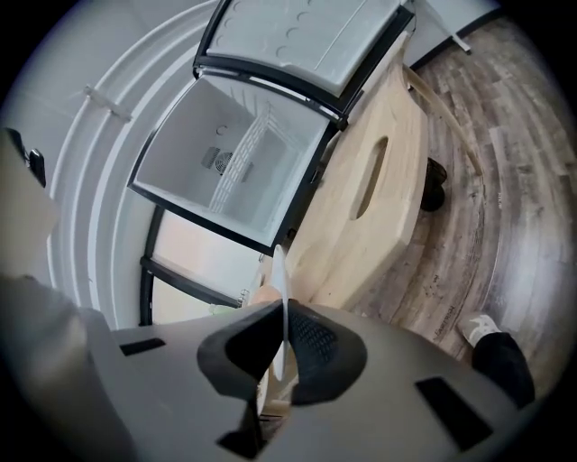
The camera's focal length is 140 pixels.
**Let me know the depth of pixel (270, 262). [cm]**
51.8 centimetres.

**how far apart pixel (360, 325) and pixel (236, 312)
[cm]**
7.7 centimetres.

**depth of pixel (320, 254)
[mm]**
177 millimetres.

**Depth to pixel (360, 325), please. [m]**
0.063 metres.

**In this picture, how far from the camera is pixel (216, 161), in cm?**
45.1 centimetres.

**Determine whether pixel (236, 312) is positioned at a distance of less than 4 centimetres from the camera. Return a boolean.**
False

